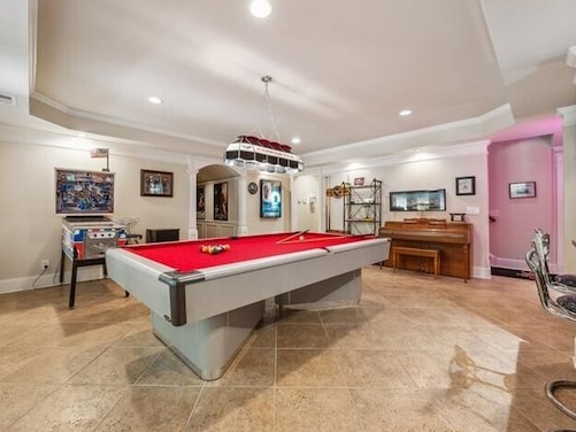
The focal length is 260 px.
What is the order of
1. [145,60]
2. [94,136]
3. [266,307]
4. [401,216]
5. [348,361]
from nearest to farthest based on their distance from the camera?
1. [348,361]
2. [145,60]
3. [266,307]
4. [94,136]
5. [401,216]

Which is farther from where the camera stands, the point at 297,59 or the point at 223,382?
the point at 297,59

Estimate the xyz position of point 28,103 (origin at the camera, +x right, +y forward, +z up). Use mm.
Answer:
(-2896, 2732, 1243)

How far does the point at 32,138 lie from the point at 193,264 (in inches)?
158

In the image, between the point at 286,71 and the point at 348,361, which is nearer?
the point at 348,361

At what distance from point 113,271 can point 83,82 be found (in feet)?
7.71

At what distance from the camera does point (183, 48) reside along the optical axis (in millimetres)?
2319

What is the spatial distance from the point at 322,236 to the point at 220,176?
4886 millimetres

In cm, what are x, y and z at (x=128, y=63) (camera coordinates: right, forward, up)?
(-160, 252, 151)

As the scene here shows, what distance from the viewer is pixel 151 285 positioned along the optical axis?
1.44 m

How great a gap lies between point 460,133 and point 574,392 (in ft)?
12.7

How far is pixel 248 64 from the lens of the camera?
102 inches

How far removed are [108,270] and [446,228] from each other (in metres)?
5.15

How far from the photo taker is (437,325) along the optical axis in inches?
108

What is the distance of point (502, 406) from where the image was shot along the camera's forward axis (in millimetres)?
1627

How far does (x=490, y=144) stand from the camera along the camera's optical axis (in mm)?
5282

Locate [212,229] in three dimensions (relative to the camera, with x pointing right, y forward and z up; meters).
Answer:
(-2.34, 7.74, -0.40)

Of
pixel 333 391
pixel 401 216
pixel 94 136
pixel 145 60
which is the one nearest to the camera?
pixel 333 391

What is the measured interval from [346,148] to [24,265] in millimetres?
6147

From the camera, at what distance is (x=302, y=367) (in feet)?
6.37

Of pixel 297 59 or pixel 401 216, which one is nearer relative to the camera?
pixel 297 59

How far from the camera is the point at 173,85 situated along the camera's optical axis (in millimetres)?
2987

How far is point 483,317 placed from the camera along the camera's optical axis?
9.79 ft
